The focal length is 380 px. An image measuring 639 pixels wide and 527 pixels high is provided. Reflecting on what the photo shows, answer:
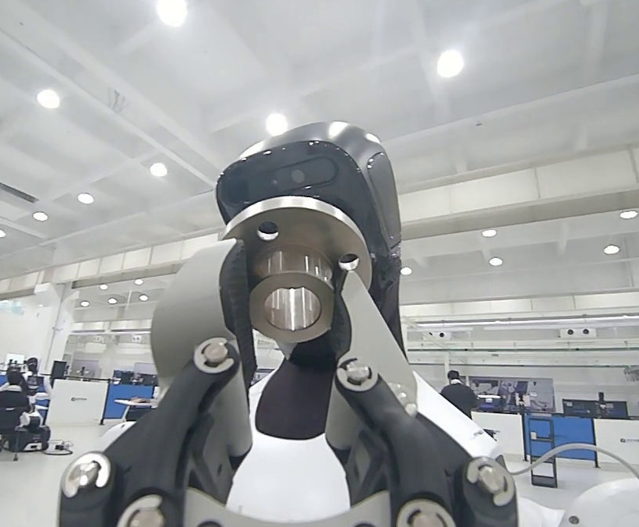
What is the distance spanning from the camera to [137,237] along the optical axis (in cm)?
765.3

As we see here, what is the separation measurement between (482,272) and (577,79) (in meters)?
3.89

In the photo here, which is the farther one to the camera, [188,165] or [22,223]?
[22,223]

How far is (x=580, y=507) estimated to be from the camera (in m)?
0.25

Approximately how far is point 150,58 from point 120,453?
572.5cm

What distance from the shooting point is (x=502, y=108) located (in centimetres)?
562.9

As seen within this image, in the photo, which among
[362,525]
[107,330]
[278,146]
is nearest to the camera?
[362,525]

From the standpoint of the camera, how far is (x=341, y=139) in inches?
12.45

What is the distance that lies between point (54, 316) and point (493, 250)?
29.754 feet

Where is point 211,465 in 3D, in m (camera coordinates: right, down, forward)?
(-0.025, 0.047, 0.082)

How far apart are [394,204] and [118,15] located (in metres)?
5.25

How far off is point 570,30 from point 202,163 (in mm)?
5381

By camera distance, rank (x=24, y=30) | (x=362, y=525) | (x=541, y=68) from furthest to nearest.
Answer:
(x=541, y=68) → (x=24, y=30) → (x=362, y=525)

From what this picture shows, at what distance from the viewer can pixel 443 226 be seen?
6553mm

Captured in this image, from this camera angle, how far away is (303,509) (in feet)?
0.80

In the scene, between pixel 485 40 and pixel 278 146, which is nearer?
pixel 278 146

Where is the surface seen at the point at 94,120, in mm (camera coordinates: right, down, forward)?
(-3289, -2110, 5221)

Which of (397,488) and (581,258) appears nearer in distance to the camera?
(397,488)

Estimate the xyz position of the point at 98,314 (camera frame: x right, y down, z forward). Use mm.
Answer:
(-4599, 1055, 7320)

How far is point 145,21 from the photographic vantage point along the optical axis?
420.0 cm

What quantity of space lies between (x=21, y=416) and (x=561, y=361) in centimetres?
987.4

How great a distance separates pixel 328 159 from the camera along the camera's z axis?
30.6cm

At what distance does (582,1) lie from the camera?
4.57 m
